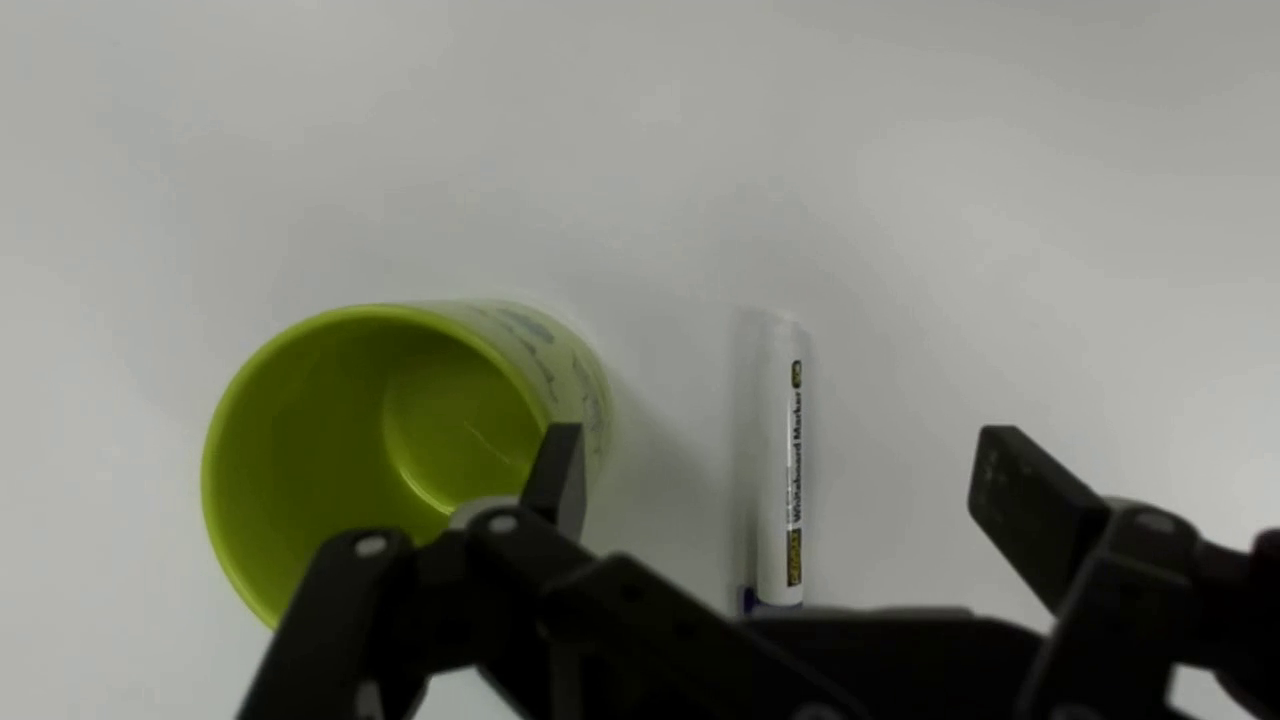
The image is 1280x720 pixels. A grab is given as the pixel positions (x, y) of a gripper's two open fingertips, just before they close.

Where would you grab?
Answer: [[723, 462], [830, 470]]

